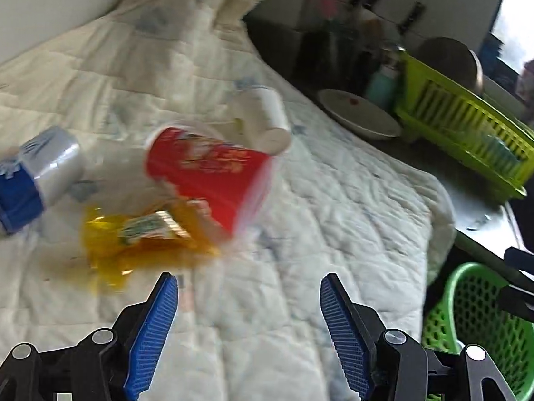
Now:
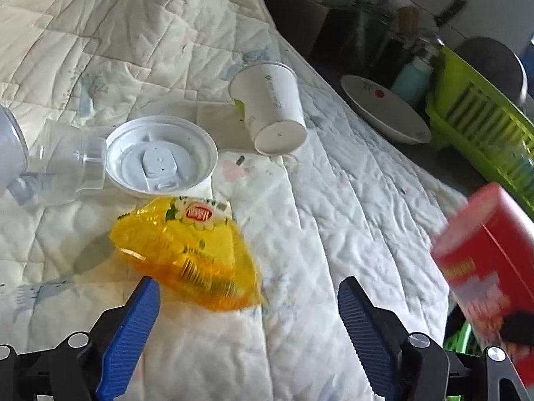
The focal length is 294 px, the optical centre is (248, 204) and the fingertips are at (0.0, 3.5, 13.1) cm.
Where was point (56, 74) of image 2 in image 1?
[92, 106]
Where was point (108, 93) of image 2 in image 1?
[136, 119]
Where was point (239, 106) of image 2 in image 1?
[238, 123]
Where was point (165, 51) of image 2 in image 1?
[177, 84]
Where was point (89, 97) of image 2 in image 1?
[121, 123]
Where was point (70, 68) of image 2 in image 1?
[102, 101]
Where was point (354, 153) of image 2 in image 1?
[332, 150]
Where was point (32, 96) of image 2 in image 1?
[74, 123]
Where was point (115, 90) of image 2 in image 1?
[141, 117]
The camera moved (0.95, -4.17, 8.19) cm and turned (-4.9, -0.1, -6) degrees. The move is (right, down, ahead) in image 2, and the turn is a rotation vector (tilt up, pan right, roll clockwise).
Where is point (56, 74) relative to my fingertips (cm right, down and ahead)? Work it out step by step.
Match in image 1: (92, 106)
Lens distortion: too large to triangulate
Estimated depth ≈ 22.6 cm
Right of the camera ≈ -19.2 cm
Down from the camera ≈ -13.0 cm
From the fingertips = (right, down, depth) − fingertips = (-19.2, -13.0, 22.6) − (0.0, 3.5, 13.1) = (-19.2, -16.5, 9.5) cm
Would closing now pinch that exact spot? no
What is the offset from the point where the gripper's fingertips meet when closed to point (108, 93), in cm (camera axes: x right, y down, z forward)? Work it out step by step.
Match in image 1: (136, 119)
Lens distortion: too large to triangulate
Estimated depth ≈ 25.7 cm
Right of the camera ≈ -14.2 cm
Down from the camera ≈ -11.2 cm
From the fingertips = (right, down, depth) − fingertips = (-14.2, -11.2, 25.7) − (0.0, 3.5, 13.1) = (-14.2, -14.7, 12.6) cm
Would closing now pinch that exact spot? no
